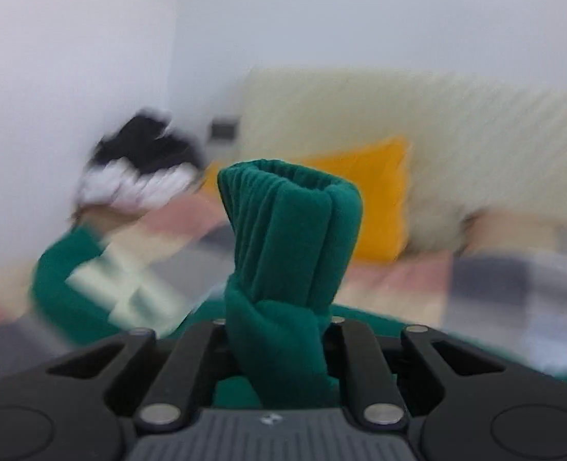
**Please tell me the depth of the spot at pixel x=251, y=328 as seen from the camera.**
Approximately 0.092 m.

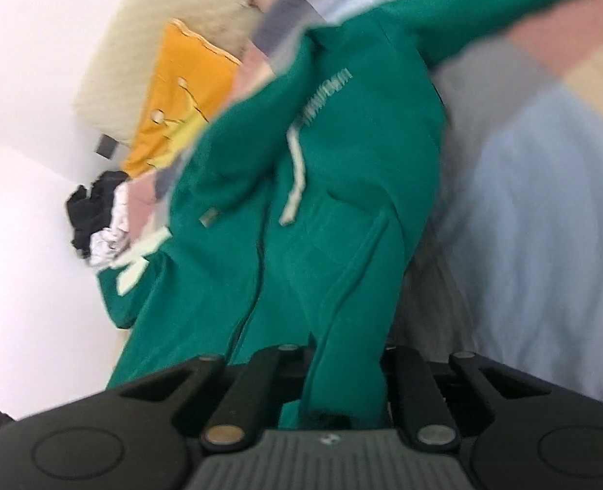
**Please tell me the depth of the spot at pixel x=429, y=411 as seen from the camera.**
Approximately 0.061 m.

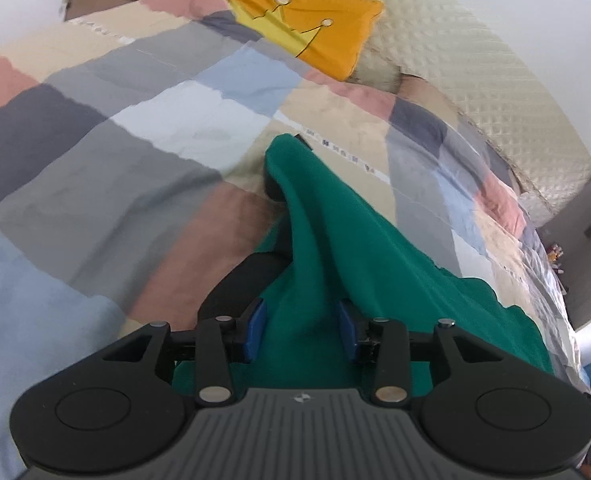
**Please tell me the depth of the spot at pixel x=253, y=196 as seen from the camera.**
Approximately 0.333 m.

